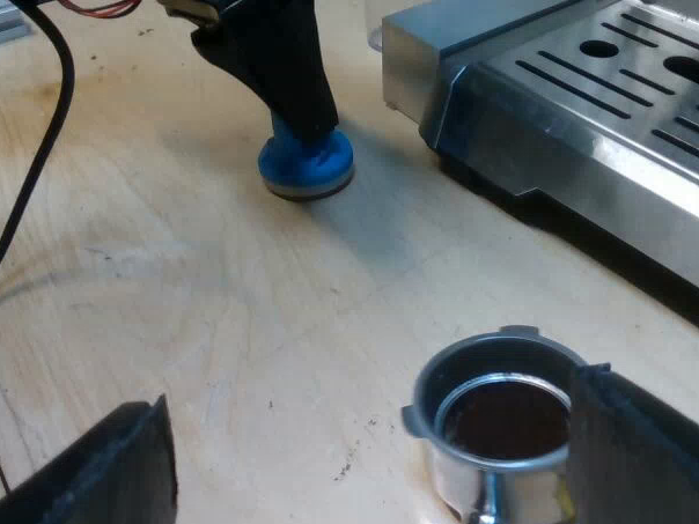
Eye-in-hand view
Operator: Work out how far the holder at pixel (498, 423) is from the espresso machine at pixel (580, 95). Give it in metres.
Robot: 0.166
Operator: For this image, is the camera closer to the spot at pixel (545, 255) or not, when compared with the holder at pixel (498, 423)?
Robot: No
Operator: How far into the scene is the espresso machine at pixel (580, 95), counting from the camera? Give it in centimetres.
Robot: 32.4
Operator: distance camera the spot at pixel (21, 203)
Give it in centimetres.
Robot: 34.9
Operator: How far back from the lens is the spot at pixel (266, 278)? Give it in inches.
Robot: 12.9
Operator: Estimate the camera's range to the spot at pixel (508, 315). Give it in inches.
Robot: 11.9
